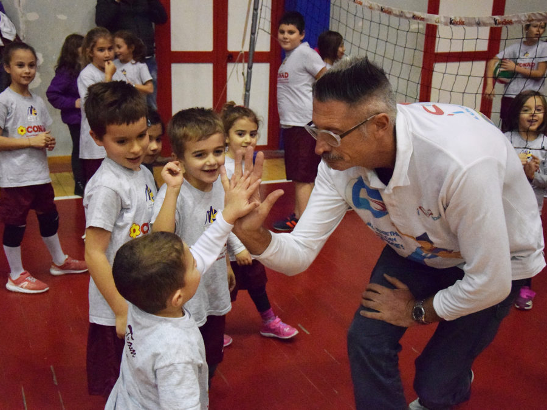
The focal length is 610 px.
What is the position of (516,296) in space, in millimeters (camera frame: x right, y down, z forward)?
(864, 327, 2173)

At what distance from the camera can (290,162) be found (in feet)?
15.1

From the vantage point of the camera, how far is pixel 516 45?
5627 mm

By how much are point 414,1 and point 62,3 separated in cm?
422

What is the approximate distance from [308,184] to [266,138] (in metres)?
2.61

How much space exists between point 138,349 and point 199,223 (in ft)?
2.32

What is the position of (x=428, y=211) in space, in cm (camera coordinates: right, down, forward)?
(47, 2, 187)

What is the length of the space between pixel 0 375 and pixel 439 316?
196 centimetres

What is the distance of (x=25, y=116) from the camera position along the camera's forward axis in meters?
3.35

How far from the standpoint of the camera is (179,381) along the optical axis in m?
1.59

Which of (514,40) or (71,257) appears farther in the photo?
(514,40)

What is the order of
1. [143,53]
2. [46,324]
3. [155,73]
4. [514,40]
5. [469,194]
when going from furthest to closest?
[514,40]
[155,73]
[143,53]
[46,324]
[469,194]

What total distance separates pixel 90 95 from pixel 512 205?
59.7 inches

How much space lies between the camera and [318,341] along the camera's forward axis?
308cm

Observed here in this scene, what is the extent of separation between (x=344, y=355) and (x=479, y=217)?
4.75 ft

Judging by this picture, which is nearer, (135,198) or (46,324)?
(135,198)

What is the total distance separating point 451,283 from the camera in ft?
6.97

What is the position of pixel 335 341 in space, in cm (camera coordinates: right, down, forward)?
(31, 69, 308)

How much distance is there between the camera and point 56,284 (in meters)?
3.59

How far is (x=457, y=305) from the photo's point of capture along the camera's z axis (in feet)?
6.22

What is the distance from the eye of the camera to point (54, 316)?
3.24m

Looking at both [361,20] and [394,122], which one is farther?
[361,20]

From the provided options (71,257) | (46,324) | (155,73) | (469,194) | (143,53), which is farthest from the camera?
(155,73)
